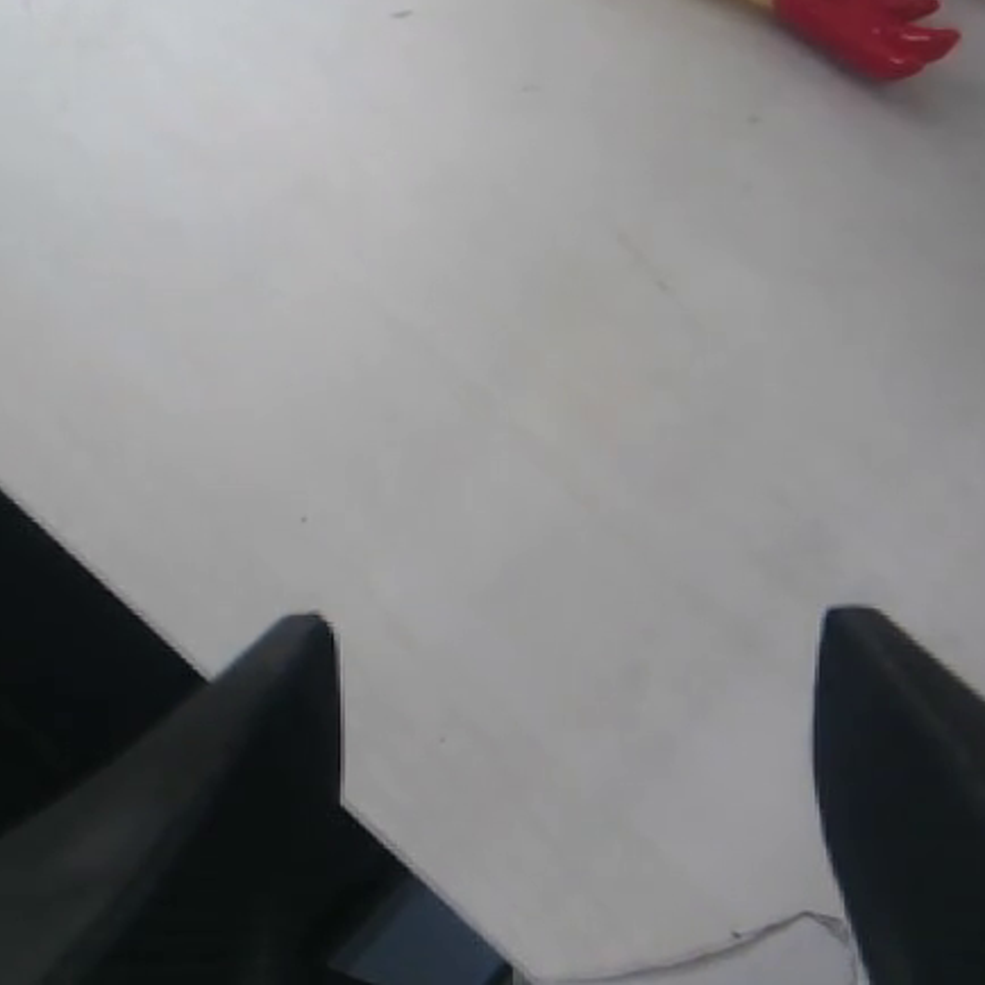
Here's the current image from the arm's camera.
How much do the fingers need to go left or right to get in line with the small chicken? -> 7.6 centimetres to the right
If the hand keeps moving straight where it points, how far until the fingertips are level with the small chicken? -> 19.9 centimetres
